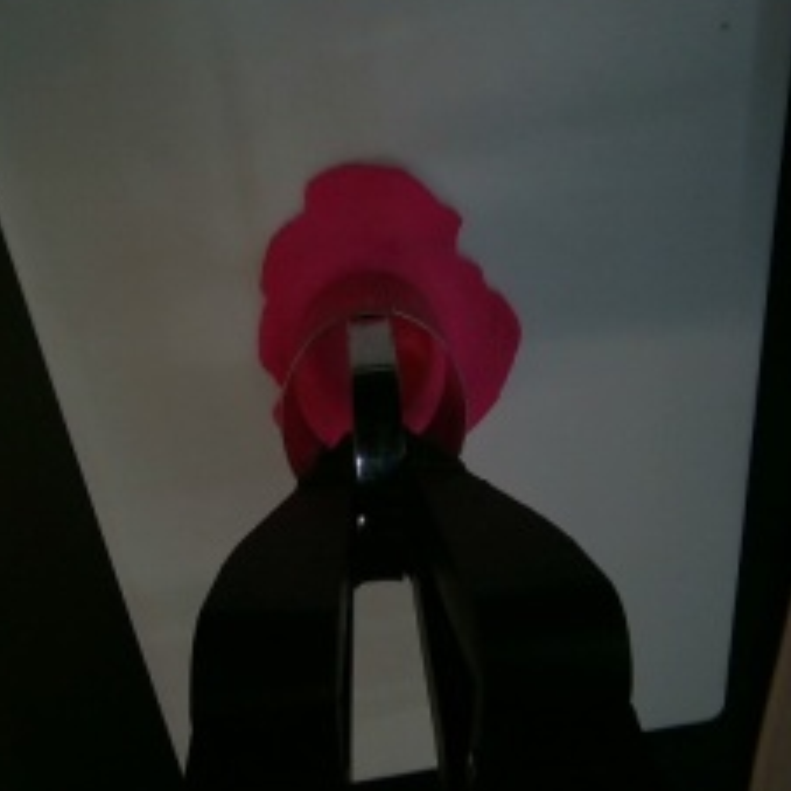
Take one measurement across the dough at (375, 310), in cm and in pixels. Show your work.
Actual size ≈ 9.1 cm
Edges: (259, 329), (498, 291)
Apparent size = √((498 - 259)² + (329 - 291)²) = 242 px
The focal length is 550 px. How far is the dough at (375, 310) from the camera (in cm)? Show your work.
Distance from the camera = focal length · actual size / apparent size = 550 · 9.1 / 242 = 20.7 cm
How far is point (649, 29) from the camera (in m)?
0.18
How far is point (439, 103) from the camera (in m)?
0.19
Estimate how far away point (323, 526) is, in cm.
9.5
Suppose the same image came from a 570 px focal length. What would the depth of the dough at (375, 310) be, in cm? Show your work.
Distance from the camera = focal length · actual size / apparent size = 570 · 9.1 / 242 = 21.4 cm
